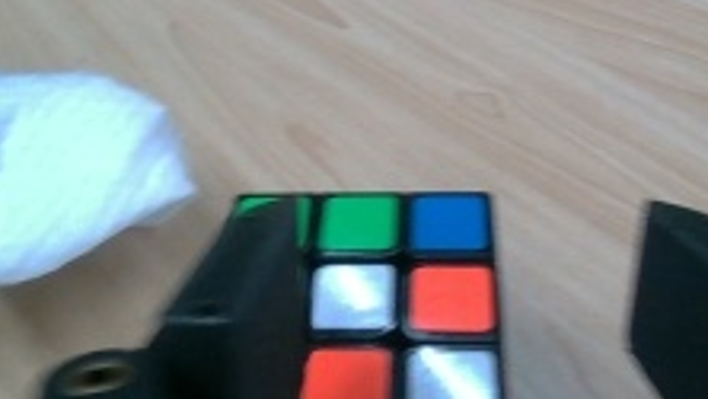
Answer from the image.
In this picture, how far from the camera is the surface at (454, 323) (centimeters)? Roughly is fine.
11 cm
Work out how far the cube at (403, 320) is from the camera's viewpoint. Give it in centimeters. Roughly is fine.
11 cm
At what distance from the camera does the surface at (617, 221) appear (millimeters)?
207 mm
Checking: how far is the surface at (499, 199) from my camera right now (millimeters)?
218 mm
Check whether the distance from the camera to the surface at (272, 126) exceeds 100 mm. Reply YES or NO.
YES
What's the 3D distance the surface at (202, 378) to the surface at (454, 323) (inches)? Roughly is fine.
2 in
